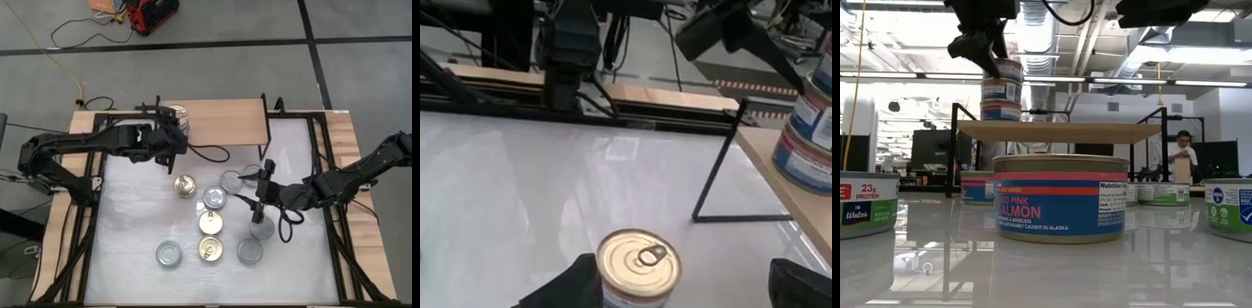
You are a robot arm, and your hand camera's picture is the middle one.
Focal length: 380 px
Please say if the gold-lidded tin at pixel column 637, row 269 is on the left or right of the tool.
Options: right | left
left
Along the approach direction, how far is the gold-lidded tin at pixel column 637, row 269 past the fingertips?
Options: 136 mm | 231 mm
231 mm
